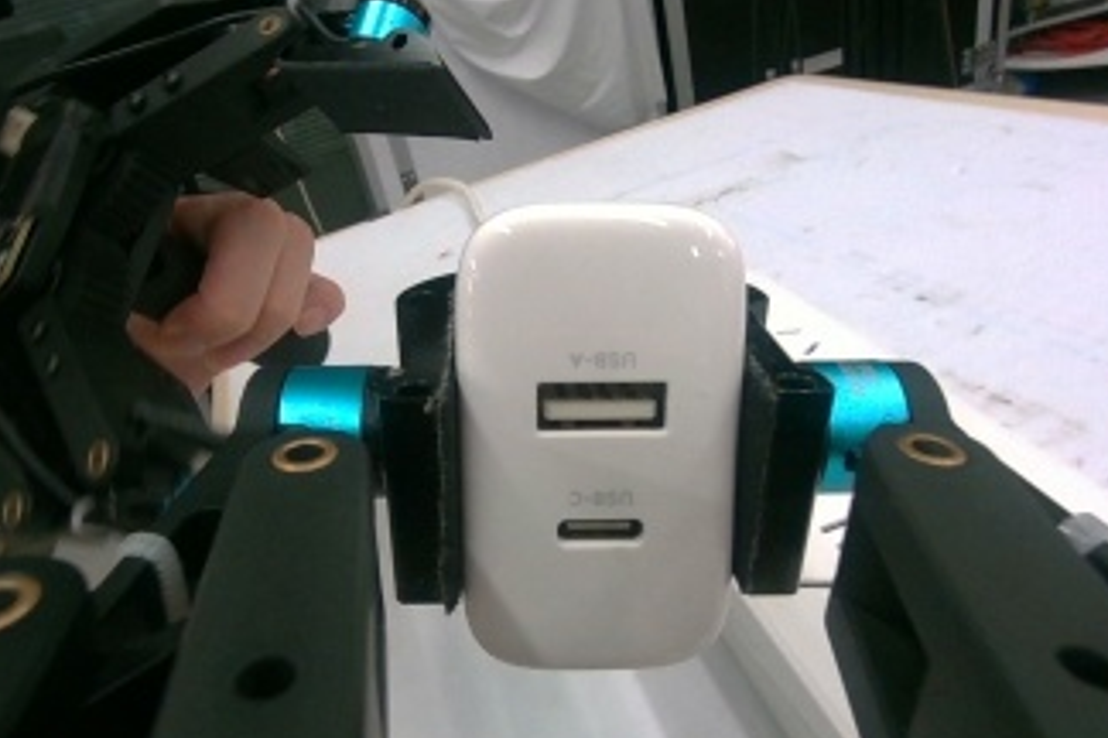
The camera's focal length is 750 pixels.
How long is the charger physically? 5.9 cm
Teleop here, how wide is the charger so I can set the jaws? 3.3 cm
